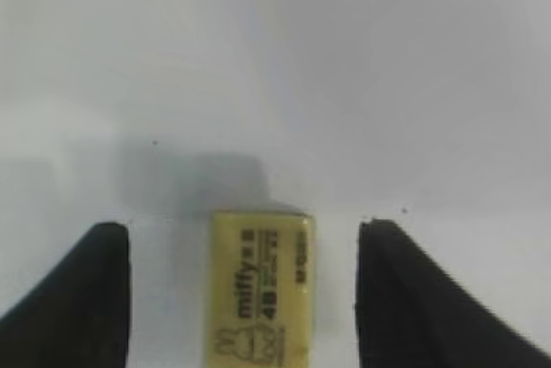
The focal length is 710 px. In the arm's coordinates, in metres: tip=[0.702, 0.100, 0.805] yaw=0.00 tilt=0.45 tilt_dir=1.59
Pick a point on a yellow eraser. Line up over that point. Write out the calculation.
Yellow eraser: at (263, 310)
Spot straight below the gripper: (244, 251)
Offset right in the picture ≈ 0.004 m
Offset up in the picture ≈ -0.012 m
Picture right, in the arm's axes = (cos(yaw), sin(yaw)) = (cos(0.00), sin(0.00)) = (1.000, 0.000)
Picture up, in the arm's axes = (-sin(yaw), cos(yaw)) = (0.000, 1.000)
Move = offset right · picture right + offset up · picture up = 0.004 · (1.000, 0.000) + (-0.012) · (0.000, 1.000) = (0.004, -0.012) m
Target = tip + move = (0.702, 0.100) + (0.004, -0.012) = (0.706, 0.088) m
Distance to move = √(0.004² + (-0.012)²) = 0.013 m
Already lined up (within 0.02 m)? 0.013 < 0.02, so yes
